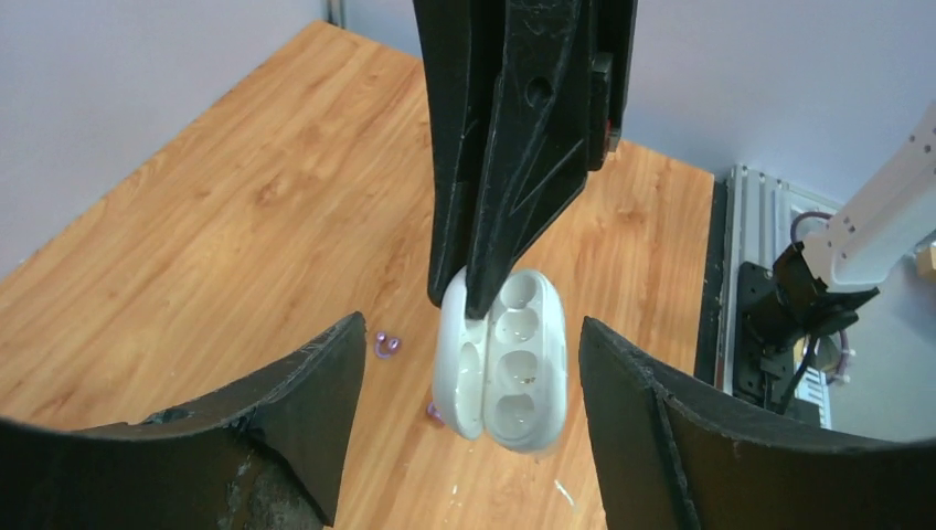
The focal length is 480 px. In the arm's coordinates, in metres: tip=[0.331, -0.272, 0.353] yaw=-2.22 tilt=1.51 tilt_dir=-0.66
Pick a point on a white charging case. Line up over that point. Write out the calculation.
White charging case: at (511, 370)
Going straight down, the gripper lands at: (467, 341)
Offset right in the image ≈ 0.016 m
Offset up in the image ≈ -0.006 m
Image right, in the arm's axes = (cos(yaw), sin(yaw)) = (cos(-2.22), sin(-2.22)) = (-0.605, -0.797)
Image up, in the arm's axes = (-sin(yaw), cos(yaw)) = (0.797, -0.605)
Move = offset right × image right + offset up × image up = 0.016 × (-0.605, -0.797) + (-0.006) × (0.797, -0.605) = (-0.014, -0.009) m
Goal = tip + move = (0.331, -0.272) + (-0.014, -0.009) = (0.317, -0.281) m
Distance to move = √((-0.014)² + (-0.009)²) = 0.017 m
Lined up already (within 0.02 m)? 0.017 < 0.02, so yes
